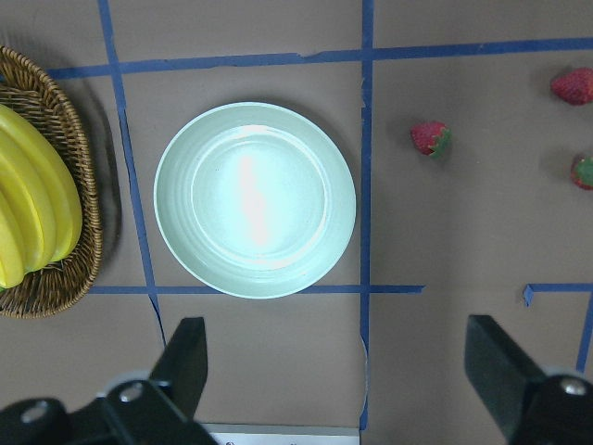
Question: Suppose a robot must pull the strawberry located at column 573, row 87, not push it, so it ends up further off-centre in the image. Which side of the strawberry located at column 573, row 87 should the gripper hold, right or left?
Answer: right

Question: Which direction, left or right, would a camera pan that heads toward the strawberry located at column 573, row 87?
Answer: right

